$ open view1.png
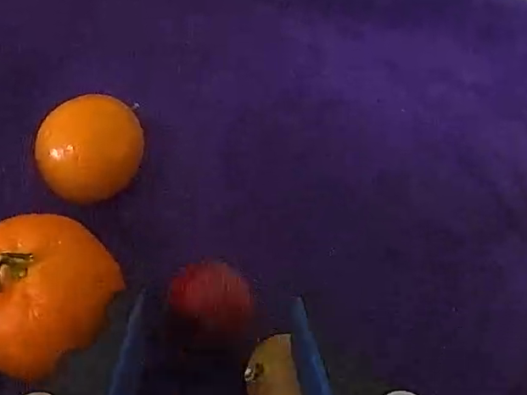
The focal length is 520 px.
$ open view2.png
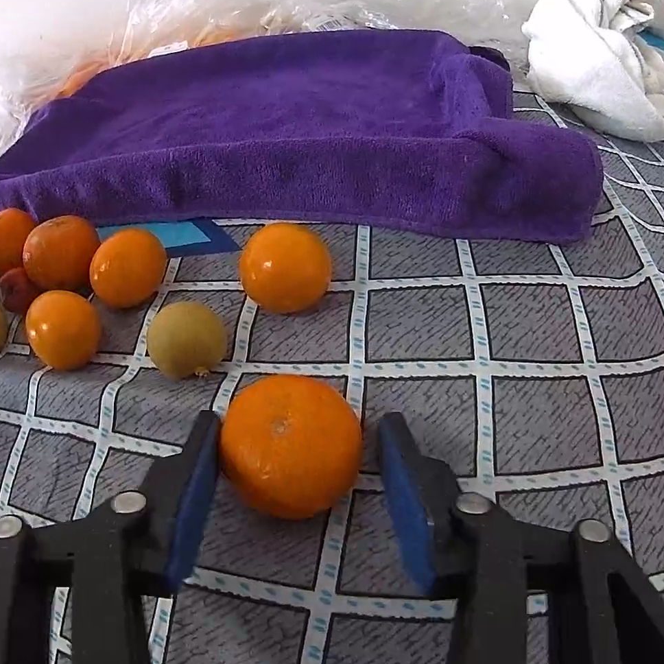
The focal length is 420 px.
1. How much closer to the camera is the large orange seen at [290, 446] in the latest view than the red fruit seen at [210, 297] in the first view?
1.1 in
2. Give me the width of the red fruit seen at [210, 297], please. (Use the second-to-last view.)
approximately 0.9 in
